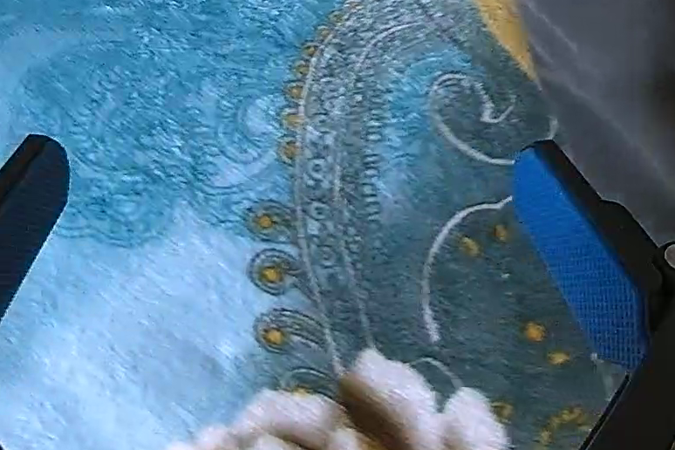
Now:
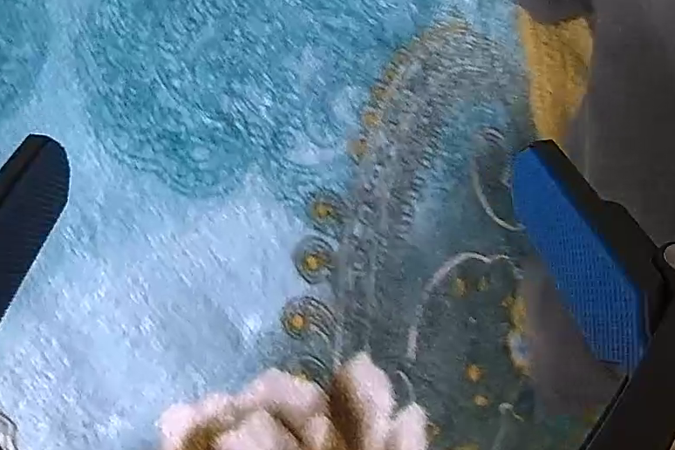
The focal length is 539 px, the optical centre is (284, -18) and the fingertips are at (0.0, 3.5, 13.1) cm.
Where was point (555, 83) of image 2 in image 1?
out of view
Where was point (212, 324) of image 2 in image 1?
[182, 357]
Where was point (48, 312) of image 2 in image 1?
[36, 380]
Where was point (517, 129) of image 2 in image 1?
[484, 61]
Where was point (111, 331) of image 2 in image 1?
[91, 385]
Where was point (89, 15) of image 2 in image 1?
[10, 130]
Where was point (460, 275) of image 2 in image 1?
[467, 233]
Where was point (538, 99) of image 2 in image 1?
[494, 22]
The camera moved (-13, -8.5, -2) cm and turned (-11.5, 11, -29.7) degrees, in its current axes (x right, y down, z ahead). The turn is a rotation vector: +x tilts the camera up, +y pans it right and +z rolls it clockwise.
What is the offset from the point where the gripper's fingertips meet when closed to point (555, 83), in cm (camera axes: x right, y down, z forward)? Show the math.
Match in image 1: out of view, so can't triangulate
Estimated depth ≈ 32.2 cm
Right of the camera ≈ 18.0 cm
Down from the camera ≈ 6.7 cm
From the fingertips = (right, down, depth) - fingertips = (18.0, 6.7, 32.2) - (0.0, 3.5, 13.1) = (18.0, 3.2, 19.1) cm
If I closed now, would that point be between the fingertips? no
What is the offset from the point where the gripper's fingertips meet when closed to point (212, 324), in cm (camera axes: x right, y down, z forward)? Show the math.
Match in image 1: (182, 357)
Lens distortion: too large to triangulate
Estimated depth ≈ 19.0 cm
Right of the camera ≈ -3.0 cm
Down from the camera ≈ 14.2 cm
From the fingertips = (right, down, depth) - fingertips = (-3.0, 14.2, 19.0) - (0.0, 3.5, 13.1) = (-3.0, 10.7, 5.9) cm
If I closed now, would that point be between the fingertips? no
